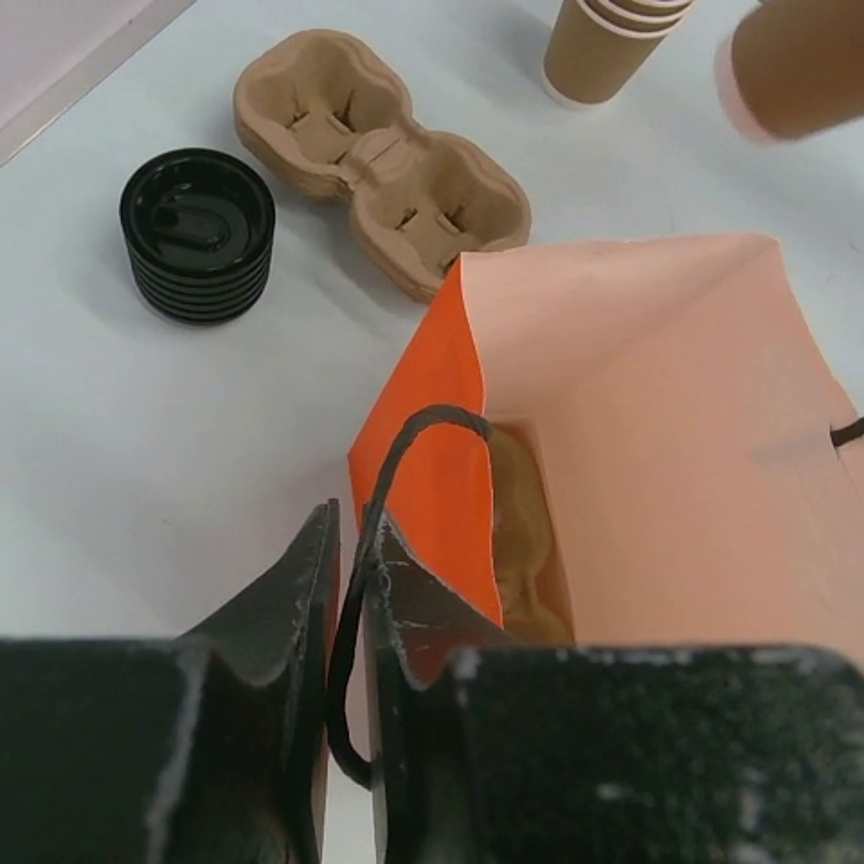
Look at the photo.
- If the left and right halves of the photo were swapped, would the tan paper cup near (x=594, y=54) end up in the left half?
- yes
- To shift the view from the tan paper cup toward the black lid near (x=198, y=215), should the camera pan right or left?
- left
